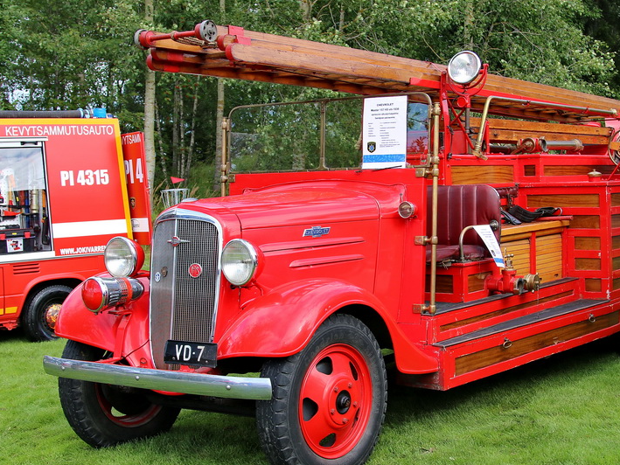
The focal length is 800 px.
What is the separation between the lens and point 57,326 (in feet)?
16.3

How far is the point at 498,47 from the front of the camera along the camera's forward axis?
63.5 ft

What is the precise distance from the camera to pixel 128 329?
4.73m

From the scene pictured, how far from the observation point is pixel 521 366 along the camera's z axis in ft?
22.5

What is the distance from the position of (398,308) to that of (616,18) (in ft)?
88.2

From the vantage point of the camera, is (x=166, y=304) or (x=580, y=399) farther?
(x=580, y=399)

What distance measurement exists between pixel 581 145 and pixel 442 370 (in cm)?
382

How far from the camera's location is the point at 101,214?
9346mm

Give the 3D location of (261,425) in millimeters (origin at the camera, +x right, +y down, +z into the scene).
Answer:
(-241, 970, 4068)

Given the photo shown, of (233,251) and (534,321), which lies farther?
(534,321)

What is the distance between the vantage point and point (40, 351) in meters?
8.22

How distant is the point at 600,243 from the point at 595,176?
799 mm

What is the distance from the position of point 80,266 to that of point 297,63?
5.12 meters

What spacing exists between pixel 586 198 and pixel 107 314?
3.91m

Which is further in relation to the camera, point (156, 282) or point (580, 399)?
point (580, 399)

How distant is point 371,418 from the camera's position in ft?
14.8

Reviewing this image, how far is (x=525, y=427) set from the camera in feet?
16.6

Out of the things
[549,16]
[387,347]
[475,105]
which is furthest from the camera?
[549,16]

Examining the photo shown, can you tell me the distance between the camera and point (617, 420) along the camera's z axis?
5.11m

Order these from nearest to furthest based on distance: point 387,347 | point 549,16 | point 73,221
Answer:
point 387,347 → point 73,221 → point 549,16

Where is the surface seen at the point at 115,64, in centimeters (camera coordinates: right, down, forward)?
(-508, -441, 2103)

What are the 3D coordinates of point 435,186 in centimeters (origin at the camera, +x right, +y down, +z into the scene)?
(79, -29, 496)

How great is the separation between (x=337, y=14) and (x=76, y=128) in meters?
9.44
